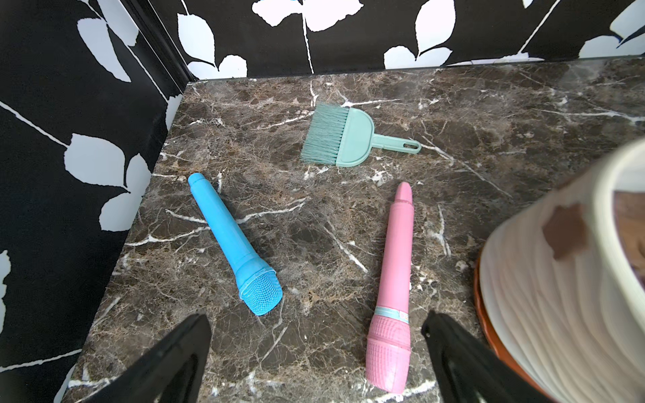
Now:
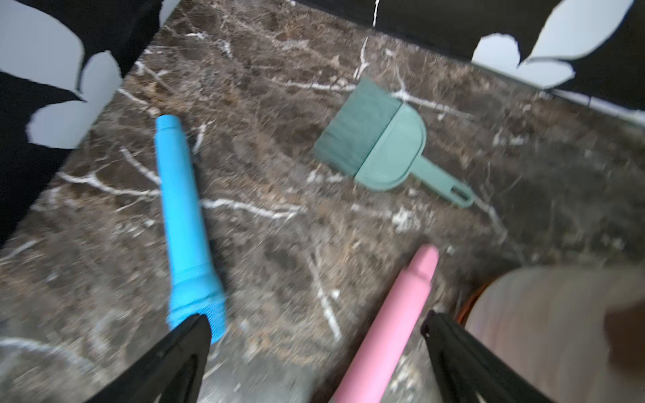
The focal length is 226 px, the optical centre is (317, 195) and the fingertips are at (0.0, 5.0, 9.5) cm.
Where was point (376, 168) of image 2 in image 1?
[348, 153]
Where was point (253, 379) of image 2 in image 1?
[315, 327]
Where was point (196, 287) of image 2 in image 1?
[250, 266]
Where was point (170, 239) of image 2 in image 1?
[223, 246]
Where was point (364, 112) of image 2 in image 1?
[326, 123]
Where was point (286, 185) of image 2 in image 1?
[290, 188]
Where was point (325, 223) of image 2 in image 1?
[327, 201]
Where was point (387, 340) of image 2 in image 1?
[397, 250]
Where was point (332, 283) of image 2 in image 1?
[347, 237]
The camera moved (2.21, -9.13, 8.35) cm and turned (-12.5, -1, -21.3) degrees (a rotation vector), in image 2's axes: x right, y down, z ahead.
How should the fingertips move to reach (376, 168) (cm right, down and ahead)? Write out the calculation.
Same point in image 1: (348, 153)
Lens distortion: small
With the camera's turn undone = (348, 153) rotated by (12.5, 1, 21.3) degrees = (377, 116)
Parallax in y = 116 - 168 = -52 px
Pixels from centre = 116 - 195 = -79 px
Depth = (focal length × move down - pixels from centre × move ahead) / parallax = (226 × (-9.13) - (-79) × 8.35) / (-52) = (-2063.38 - (-659.65)) / (-52) = -1403.73 / (-52) = 27.0 cm
Right of the camera ≈ 7.1 cm
Down from the camera ≈ -3.0 cm
Offset = (right, down, depth) - fingertips = (7.1, -3.0, 27.0) - (0.0, 5.0, 9.5) = (7.1, -8.0, 17.5) cm
Between the fingers? no
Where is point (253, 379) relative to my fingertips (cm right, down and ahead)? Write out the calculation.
Same point in image 1: (315, 327)
Lens distortion: small
With the camera's turn undone = (315, 327) rotated by (12.5, 1, 21.3) degrees = (284, 260)
Parallax in y = 260 - 379 = -119 px
Pixels from centre = 260 - 195 = 65 px
Depth = (focal length × move down - pixels from centre × move ahead) / parallax = (226 × (-9.13) - 65 × 8.35) / (-119) = (-2063.38 - 542.75) / (-119) = -2606.13 / (-119) = 21.9 cm
Right of the camera ≈ -6.1 cm
Down from the camera ≈ 16.8 cm
Offset = (right, down, depth) - fingertips = (-6.1, 16.8, 21.9) - (0.0, 5.0, 9.5) = (-6.1, 11.8, 12.4) cm
Between the fingers? no
